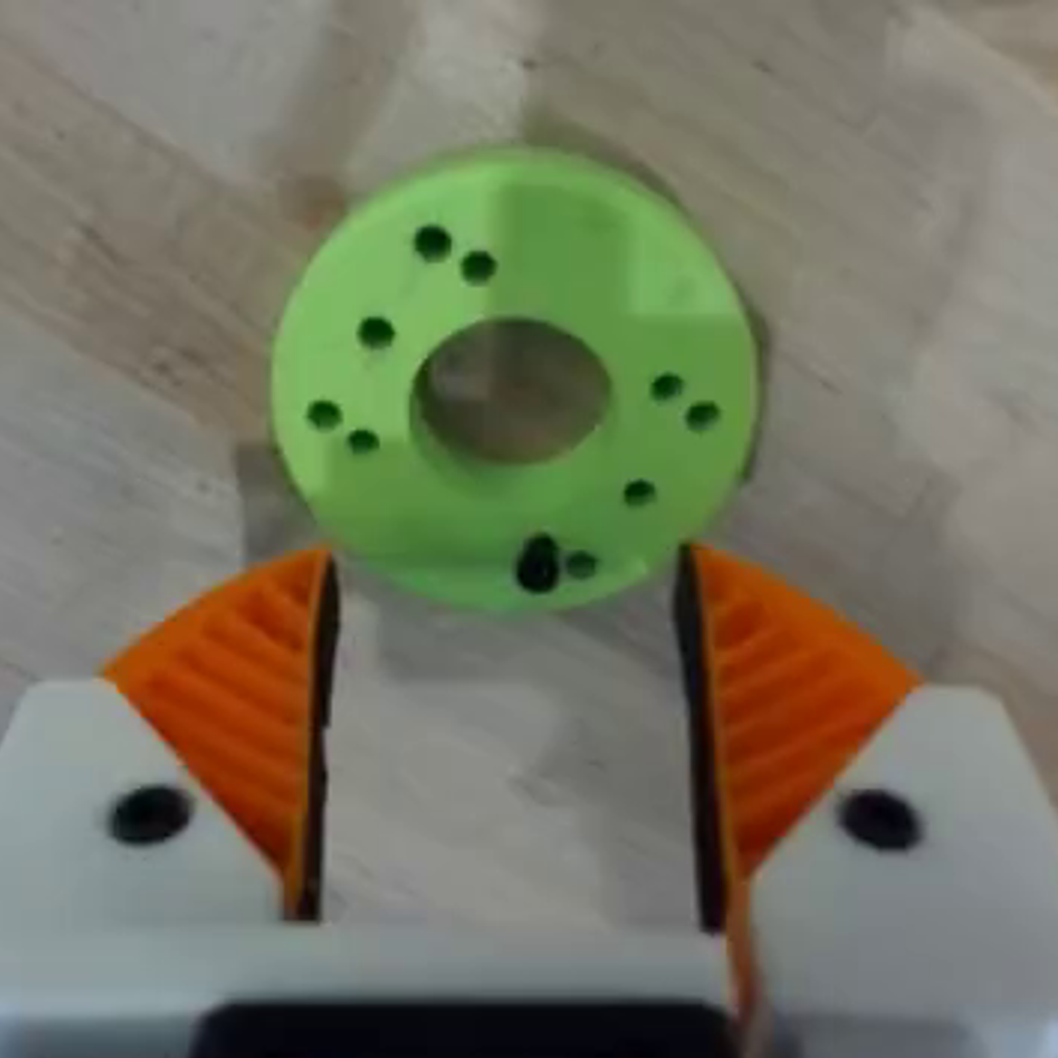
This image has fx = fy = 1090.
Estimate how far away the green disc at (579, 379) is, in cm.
19.3
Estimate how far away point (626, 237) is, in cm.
18.1
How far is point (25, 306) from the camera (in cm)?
21.1
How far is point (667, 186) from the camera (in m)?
0.20
